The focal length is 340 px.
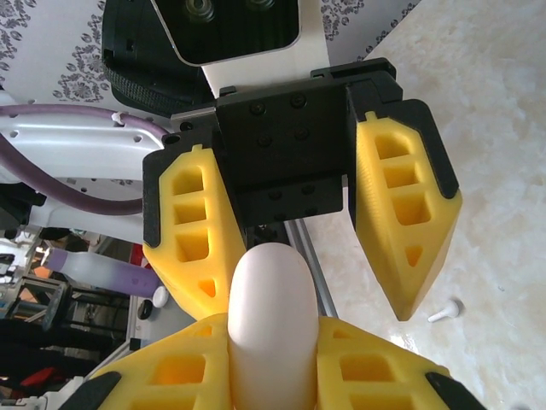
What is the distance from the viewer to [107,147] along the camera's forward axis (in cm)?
25.6

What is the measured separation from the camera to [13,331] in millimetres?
2128

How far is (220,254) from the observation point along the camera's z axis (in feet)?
0.332

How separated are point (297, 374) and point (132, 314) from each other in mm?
940

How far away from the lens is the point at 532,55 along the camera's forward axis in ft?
1.213

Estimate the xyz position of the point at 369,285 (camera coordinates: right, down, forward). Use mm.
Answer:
(118, 94, 410)

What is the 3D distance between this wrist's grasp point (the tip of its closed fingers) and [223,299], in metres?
0.018

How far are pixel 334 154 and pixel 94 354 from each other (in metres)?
2.996

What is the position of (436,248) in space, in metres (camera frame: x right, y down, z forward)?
(0.046, 0.011, 0.094)

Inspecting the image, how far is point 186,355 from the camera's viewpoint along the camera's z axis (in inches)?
2.78

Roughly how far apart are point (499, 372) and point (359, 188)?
278 millimetres

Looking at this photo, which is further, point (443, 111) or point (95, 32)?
point (95, 32)

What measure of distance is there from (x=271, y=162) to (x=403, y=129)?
0.197 ft

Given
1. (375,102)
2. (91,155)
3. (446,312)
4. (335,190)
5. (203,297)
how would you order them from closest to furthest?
(203,297)
(375,102)
(335,190)
(91,155)
(446,312)

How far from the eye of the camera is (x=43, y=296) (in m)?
2.979

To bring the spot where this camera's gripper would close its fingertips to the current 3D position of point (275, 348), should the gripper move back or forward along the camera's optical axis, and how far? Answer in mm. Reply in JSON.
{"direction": "back", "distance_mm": 23}

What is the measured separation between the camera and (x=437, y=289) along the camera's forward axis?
351mm

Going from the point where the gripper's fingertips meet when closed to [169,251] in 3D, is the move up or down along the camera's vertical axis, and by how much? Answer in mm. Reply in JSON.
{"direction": "up", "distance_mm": 22}

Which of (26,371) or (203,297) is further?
(26,371)

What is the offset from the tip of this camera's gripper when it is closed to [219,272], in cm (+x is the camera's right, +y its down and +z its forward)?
(-1.6, -1.7, 0.6)

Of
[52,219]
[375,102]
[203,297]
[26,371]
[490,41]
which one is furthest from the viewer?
[26,371]

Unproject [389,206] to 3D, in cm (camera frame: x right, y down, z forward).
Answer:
(3.5, -0.1, 10.1)

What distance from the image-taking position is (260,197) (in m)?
0.160

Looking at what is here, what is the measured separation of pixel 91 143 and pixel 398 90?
0.227 metres

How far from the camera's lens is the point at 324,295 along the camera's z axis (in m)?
0.456

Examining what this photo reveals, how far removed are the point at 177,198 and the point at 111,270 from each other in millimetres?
759

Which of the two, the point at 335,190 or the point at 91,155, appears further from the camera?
the point at 91,155
